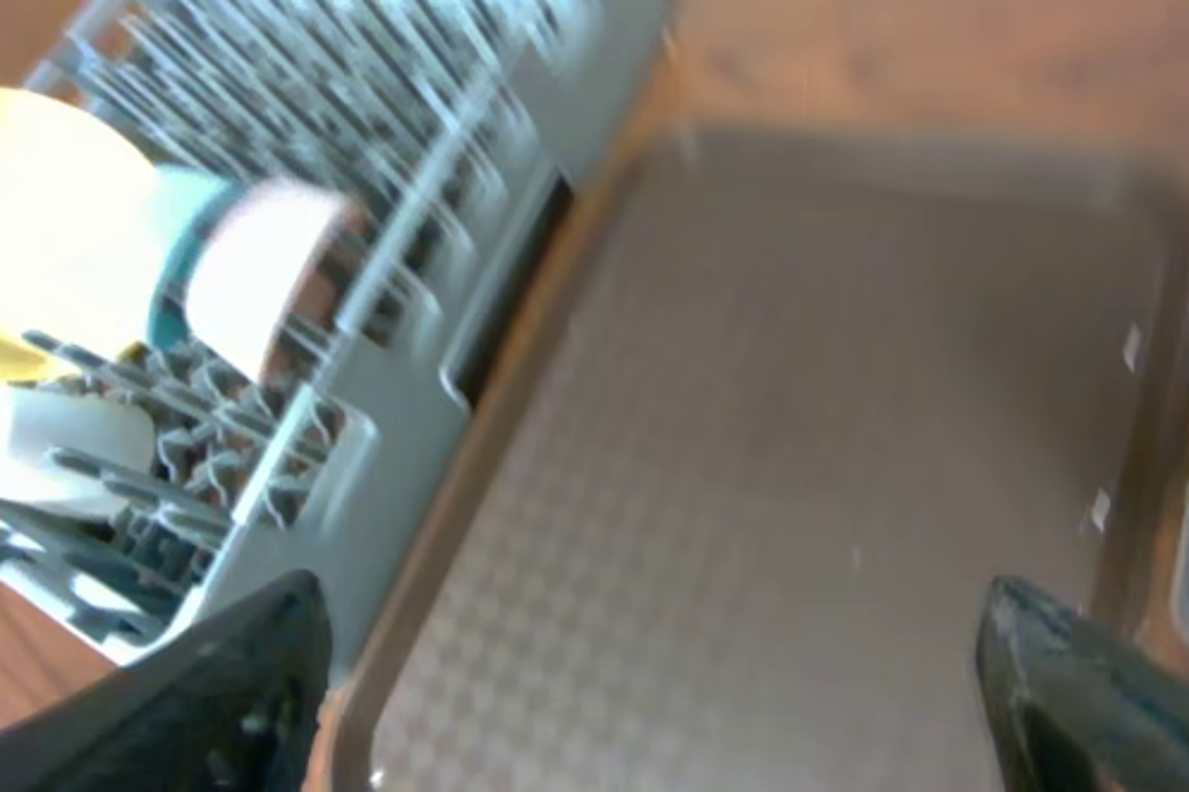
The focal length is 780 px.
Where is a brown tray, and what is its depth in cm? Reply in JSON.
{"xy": [845, 393], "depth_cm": 35.8}
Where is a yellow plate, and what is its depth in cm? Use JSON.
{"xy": [10, 171], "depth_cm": 50.2}
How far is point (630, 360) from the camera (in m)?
0.410
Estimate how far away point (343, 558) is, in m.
0.377
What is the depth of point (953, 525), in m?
0.316
